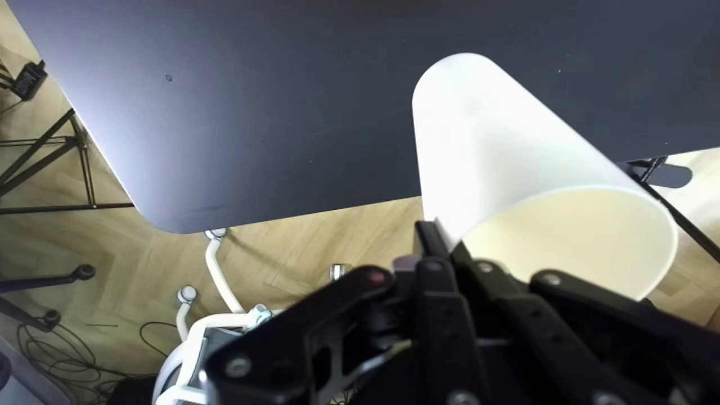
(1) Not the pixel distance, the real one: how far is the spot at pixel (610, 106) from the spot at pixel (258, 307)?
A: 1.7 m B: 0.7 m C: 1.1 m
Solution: C: 1.1 m
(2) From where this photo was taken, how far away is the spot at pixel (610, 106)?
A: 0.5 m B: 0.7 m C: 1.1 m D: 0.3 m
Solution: A: 0.5 m
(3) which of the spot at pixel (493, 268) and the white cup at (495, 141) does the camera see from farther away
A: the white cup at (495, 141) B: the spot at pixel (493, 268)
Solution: A: the white cup at (495, 141)
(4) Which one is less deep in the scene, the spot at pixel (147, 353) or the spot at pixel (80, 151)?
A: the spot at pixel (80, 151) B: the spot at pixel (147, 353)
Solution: A: the spot at pixel (80, 151)
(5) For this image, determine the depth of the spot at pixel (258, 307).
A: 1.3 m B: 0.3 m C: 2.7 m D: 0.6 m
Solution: A: 1.3 m
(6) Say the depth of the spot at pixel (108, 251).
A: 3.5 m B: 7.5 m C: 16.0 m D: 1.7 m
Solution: D: 1.7 m
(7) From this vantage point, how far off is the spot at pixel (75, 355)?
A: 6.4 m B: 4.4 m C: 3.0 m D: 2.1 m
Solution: D: 2.1 m
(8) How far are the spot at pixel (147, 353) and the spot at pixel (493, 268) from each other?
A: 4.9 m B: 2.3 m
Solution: B: 2.3 m
